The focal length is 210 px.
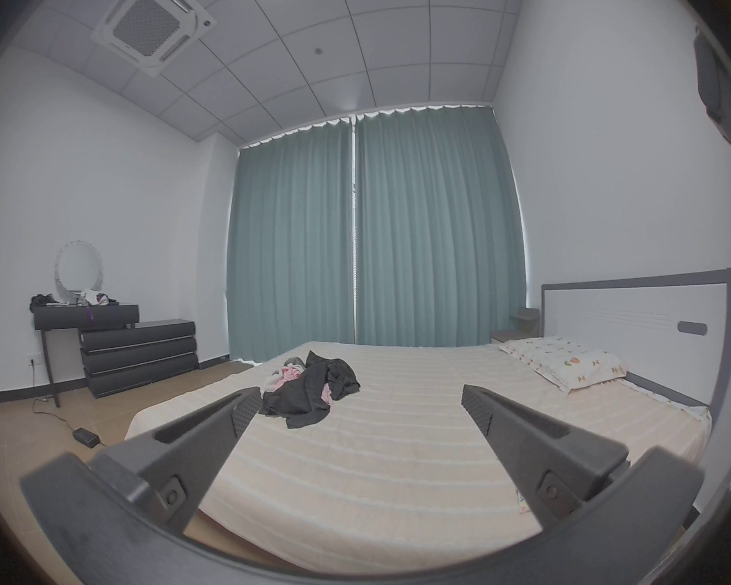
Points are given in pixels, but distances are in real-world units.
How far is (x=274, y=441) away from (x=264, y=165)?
9.543 ft

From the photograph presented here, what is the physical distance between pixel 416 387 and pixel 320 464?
1.887 ft

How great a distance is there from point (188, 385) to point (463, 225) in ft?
9.895

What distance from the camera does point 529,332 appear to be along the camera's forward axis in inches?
61.21

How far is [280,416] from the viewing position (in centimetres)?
65.3

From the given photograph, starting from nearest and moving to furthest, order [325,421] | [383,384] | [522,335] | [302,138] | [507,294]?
[325,421]
[383,384]
[522,335]
[507,294]
[302,138]

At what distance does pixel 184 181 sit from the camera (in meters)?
1.957

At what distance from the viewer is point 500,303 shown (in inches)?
71.00

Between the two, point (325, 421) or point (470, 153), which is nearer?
point (325, 421)

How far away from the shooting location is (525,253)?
1700mm

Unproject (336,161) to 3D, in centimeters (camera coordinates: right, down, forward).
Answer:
(-30.9, -142.5, 207.9)

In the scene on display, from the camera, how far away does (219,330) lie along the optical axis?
224.5 centimetres

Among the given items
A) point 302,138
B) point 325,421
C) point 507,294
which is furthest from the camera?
point 302,138

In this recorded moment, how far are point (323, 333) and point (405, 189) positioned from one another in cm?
165.3

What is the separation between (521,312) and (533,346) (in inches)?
32.07

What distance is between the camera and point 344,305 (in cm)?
206.1

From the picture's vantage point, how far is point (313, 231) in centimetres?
212.7

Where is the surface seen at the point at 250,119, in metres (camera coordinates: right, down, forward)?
(-1.367, -2.068, 1.890)

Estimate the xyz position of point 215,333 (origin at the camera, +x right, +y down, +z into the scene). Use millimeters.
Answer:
(-1783, 508, 2191)

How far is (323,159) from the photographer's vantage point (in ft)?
6.945

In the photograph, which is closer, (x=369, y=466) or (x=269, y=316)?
(x=369, y=466)

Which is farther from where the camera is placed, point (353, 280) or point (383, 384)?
point (353, 280)

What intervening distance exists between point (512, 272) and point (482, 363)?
1114 mm
